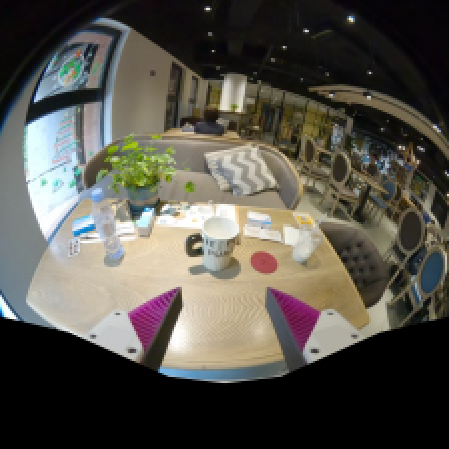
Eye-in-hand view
Someone meant to say 'the right one' of the white mug near (219, 245) and the potted plant near (141, 171), as the camera sees them, but said 'the left one' by mistake. Which did they intend, the potted plant near (141, 171) or the white mug near (219, 245)?
(1) the white mug (2) the potted plant
Answer: 1
If I drag the white mug near (219, 245) straight toward the potted plant near (141, 171), which way does it move in the image, left or right?
(1) left (2) right
Answer: 1
